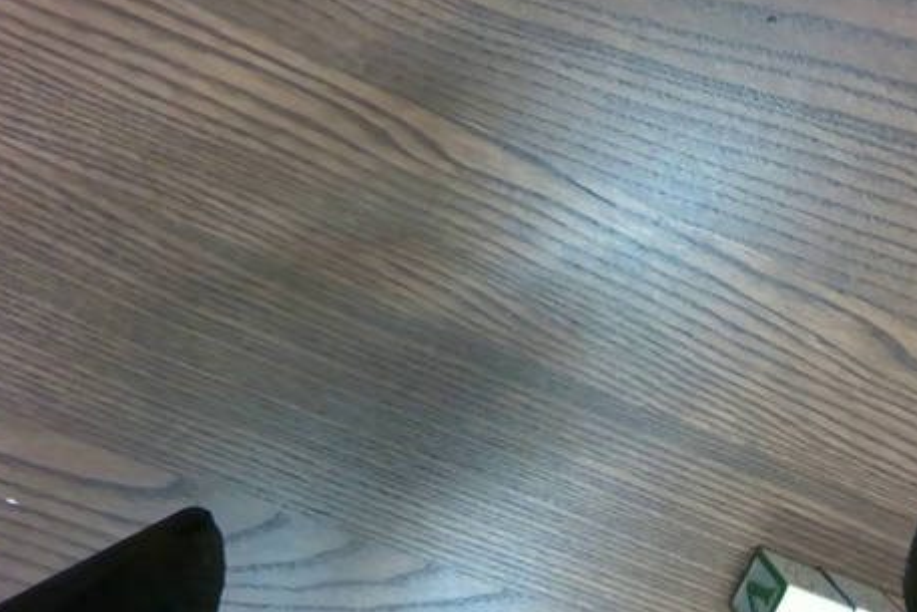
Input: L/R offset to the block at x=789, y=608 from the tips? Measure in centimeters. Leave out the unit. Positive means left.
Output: -8.9
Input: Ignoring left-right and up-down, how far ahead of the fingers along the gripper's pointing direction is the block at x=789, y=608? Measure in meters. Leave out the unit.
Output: 0.101
